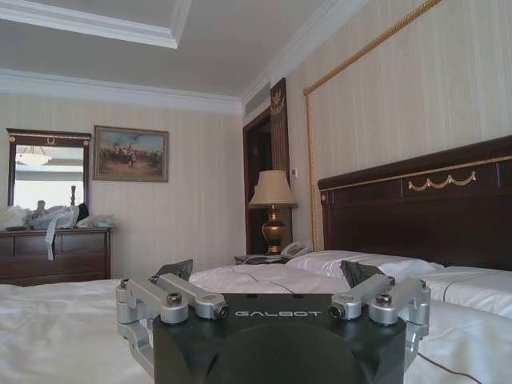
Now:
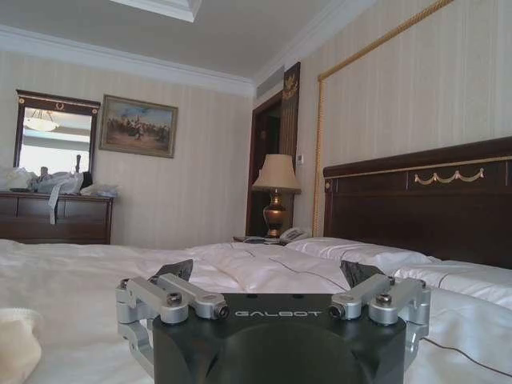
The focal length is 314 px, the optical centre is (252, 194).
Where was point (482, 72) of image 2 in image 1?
[462, 77]
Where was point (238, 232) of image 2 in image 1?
[239, 252]
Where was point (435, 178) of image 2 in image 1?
[429, 183]
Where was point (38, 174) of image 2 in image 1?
[34, 210]
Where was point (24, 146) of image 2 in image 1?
[18, 181]
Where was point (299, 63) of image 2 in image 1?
[284, 79]
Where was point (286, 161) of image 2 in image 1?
[280, 176]
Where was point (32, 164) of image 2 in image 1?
[26, 201]
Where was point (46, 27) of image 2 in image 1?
[33, 65]
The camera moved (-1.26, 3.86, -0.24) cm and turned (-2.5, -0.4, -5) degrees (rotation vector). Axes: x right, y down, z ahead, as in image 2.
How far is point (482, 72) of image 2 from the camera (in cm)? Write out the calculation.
Same point in image 1: (462, 77)
Lens distortion: small
With the camera's turn undone = (462, 77) rotated by (2.5, 0.4, 5) degrees = (479, 80)
Disparity in y = 80 - 72 = 8 px, too small to triangulate
Estimated depth ≈ 141.2 cm
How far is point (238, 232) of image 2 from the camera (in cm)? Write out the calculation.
Same point in image 1: (239, 252)
Lens distortion: small
With the camera's turn undone = (239, 252) rotated by (2.5, 0.4, 5) degrees = (237, 237)
Disparity in y = 237 - 232 = 5 px, too small to triangulate
Estimated depth ≈ 400.3 cm
